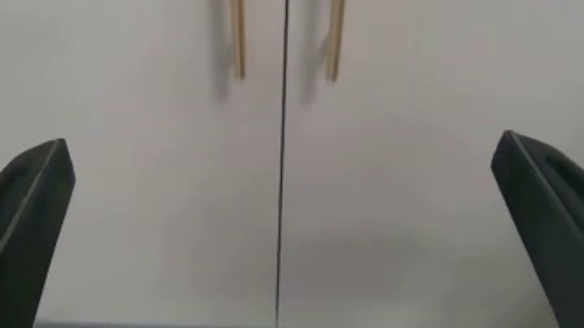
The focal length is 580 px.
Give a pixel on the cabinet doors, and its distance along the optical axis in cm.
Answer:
(123, 121), 54.7 cm

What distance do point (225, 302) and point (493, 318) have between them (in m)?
0.359

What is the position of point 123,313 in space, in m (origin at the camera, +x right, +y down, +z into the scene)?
(-0.233, 0.205, 0.761)

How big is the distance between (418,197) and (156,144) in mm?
281

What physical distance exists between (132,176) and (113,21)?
0.594 feet

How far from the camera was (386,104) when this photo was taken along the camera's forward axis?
54.1 centimetres

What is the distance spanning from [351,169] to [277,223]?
11.4 centimetres

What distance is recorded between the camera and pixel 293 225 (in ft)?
2.144

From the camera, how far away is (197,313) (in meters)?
0.767

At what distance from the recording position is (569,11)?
481 millimetres

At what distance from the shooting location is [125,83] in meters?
0.518

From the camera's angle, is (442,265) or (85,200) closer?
(85,200)

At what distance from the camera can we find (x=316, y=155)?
1.908ft

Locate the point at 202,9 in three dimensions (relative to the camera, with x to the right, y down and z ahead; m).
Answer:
(-0.075, -0.127, 0.471)

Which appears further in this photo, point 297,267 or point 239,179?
point 297,267

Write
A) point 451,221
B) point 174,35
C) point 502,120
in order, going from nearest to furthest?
point 174,35 < point 502,120 < point 451,221

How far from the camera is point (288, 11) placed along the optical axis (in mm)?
475

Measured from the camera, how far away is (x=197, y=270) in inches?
27.79
